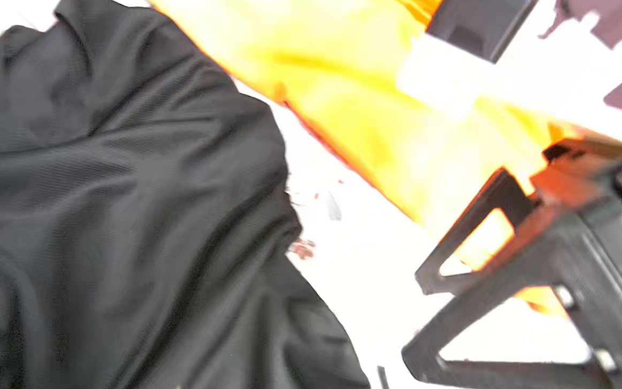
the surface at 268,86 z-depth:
0.33 m.
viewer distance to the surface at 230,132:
0.27 m.
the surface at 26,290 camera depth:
0.16 m.
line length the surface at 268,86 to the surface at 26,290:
0.24 m.
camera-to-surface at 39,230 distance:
0.18 m.
